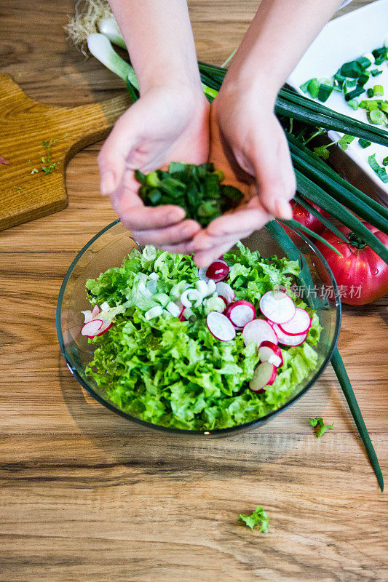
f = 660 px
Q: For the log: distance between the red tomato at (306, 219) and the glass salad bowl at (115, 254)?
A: Approximately 0.195 metres.
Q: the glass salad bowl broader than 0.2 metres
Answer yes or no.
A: Yes.
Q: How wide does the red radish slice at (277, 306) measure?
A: Approximately 0.032 metres.
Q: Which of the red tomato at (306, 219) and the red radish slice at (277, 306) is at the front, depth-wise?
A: The red radish slice.
